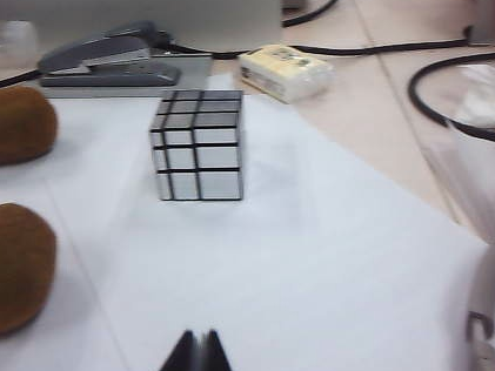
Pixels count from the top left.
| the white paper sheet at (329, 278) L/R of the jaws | Right |
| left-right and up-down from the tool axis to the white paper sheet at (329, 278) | 5.1 centimeters right; 14.7 centimeters down |
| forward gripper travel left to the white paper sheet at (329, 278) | 15.3 centimeters |
